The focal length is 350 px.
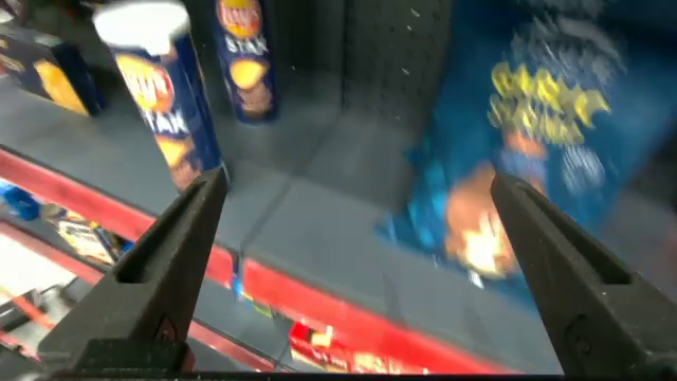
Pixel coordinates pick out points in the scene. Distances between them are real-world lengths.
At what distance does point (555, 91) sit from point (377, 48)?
9.88 inches

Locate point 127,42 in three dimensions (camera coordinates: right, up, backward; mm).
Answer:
(-159, 111, -264)

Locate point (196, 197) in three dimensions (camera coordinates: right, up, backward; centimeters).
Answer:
(-4.3, -0.3, -10.5)

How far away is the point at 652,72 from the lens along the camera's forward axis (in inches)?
11.00

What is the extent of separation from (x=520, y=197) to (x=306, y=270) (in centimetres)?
28.4

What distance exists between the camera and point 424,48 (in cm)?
45.1

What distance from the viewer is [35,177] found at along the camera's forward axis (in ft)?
1.503

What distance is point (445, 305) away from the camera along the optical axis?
344mm

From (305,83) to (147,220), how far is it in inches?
12.30

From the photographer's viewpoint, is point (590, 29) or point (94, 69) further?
point (94, 69)

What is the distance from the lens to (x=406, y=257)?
0.378 m

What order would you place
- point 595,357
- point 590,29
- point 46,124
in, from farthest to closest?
point 46,124 → point 590,29 → point 595,357

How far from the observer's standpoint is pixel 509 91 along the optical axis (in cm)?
30.3

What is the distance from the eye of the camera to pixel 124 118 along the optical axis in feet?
1.705

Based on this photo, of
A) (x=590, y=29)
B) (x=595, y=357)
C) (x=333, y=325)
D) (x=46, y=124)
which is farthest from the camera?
(x=46, y=124)

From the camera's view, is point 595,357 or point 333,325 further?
point 333,325

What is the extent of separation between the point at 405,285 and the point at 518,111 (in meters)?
0.196

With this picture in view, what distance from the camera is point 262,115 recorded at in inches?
20.18

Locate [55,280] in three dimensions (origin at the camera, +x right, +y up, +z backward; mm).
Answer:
(-937, -307, -1152)

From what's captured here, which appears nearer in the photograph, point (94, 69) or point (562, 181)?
point (562, 181)

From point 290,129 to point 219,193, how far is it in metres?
0.407

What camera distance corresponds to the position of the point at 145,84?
0.291 meters

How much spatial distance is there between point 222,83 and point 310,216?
1.033 ft
